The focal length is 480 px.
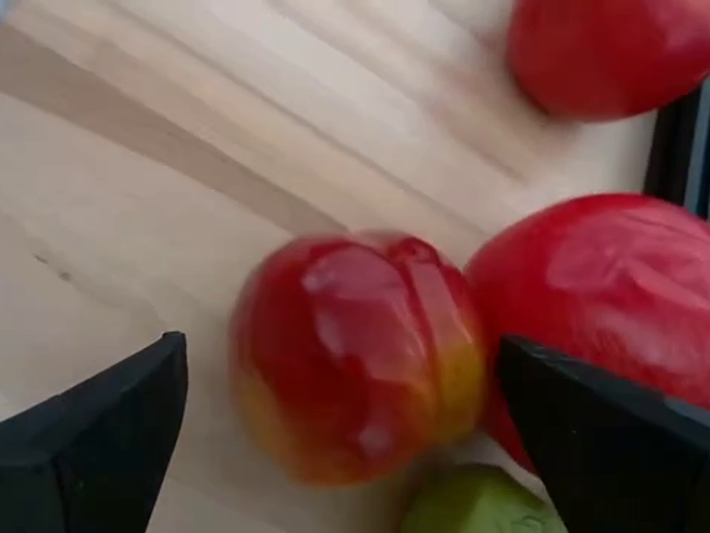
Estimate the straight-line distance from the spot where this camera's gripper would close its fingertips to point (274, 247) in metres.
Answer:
0.055

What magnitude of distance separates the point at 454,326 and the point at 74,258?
103mm

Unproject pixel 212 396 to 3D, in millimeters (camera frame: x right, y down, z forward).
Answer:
(-41, 37, 132)

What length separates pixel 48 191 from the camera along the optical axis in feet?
0.420

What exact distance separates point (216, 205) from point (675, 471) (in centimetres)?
12.7

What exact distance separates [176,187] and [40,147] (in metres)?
0.040

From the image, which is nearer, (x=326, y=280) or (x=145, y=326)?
(x=326, y=280)

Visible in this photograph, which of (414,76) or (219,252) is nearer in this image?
(219,252)

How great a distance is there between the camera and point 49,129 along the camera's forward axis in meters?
0.132

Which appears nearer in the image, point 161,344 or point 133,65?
point 161,344

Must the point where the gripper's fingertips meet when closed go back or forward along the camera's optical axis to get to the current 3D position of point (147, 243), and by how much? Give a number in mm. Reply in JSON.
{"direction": "forward", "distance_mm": 26}

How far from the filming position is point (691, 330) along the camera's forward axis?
0.363 feet

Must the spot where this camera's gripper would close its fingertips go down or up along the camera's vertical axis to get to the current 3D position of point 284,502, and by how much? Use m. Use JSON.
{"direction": "down", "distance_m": 0.048}

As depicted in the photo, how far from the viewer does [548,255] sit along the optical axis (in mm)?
124

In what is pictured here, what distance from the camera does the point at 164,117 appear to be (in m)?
0.148

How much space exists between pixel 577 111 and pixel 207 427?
0.605ft

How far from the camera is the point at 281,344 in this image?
0.323 ft

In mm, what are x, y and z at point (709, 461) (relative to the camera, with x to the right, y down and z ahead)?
(42, 23, 62)

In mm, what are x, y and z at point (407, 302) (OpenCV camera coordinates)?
(11, 8, 102)

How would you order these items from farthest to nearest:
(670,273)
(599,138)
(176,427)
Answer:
(599,138)
(670,273)
(176,427)

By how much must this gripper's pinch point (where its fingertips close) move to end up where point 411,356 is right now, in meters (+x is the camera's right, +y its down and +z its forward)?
(0.012, -0.001, -0.012)

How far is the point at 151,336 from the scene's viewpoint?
0.130 m

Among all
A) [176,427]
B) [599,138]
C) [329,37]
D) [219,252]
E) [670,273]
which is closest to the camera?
[176,427]

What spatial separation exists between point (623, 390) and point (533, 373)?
0.018 metres

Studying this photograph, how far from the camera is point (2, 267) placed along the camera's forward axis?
11.9 cm

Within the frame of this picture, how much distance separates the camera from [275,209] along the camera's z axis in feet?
0.511

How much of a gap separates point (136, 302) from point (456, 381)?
0.089m
